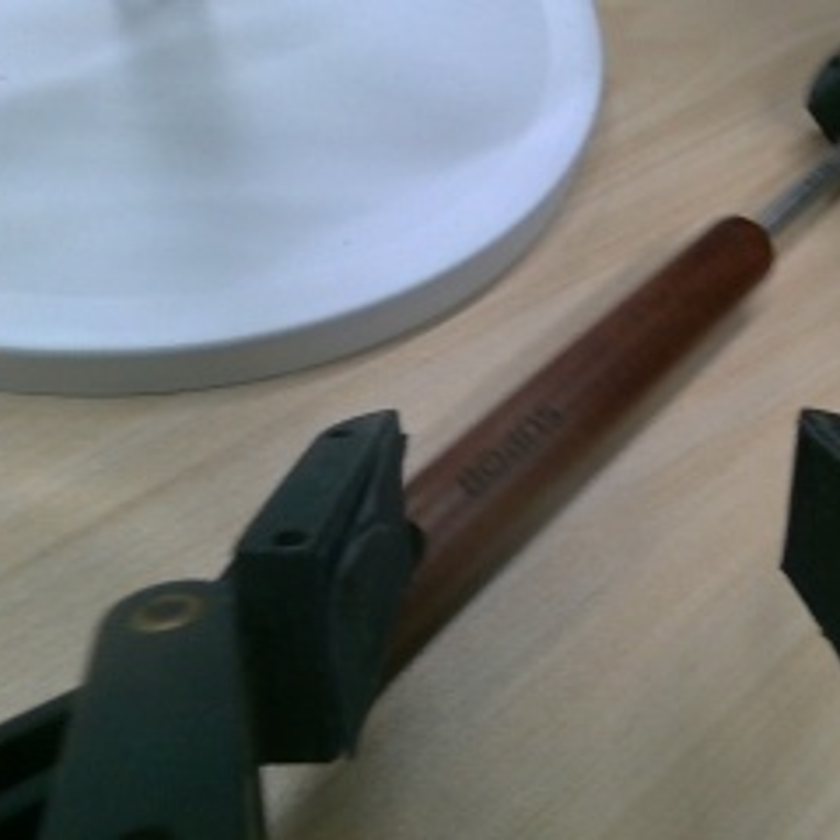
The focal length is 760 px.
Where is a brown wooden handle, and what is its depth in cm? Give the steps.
Pixel: (495, 481)
Edge pixels: (515, 393), (588, 463)
Apparent size = √((588 − 515)² + (463 − 393)²) = 101 px
Real size ≈ 1.8 cm
Distance = focal length × real size ÷ apparent size = 760 × 1.8 ÷ 101 = 13.5 cm
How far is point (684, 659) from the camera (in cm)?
12.5
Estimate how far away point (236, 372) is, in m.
0.129
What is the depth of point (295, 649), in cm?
6.7
